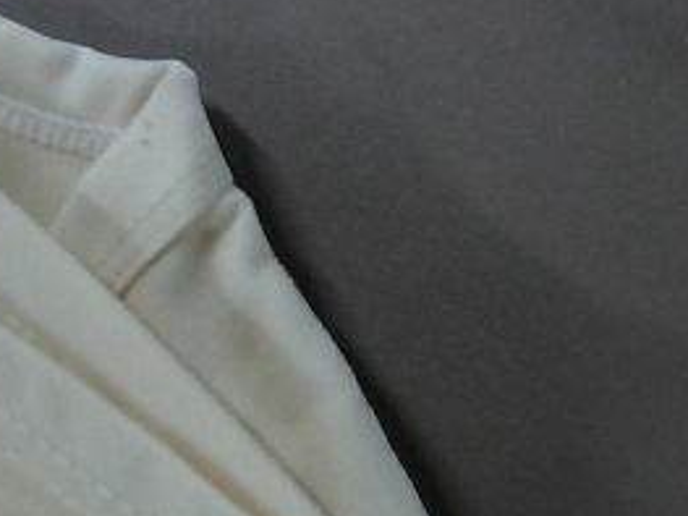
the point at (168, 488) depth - 19.1 centimeters.
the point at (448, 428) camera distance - 19.0 centimeters.
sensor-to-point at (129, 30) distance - 19.6 centimeters.
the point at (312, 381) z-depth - 19.1 centimeters.
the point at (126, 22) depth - 19.6 centimeters.
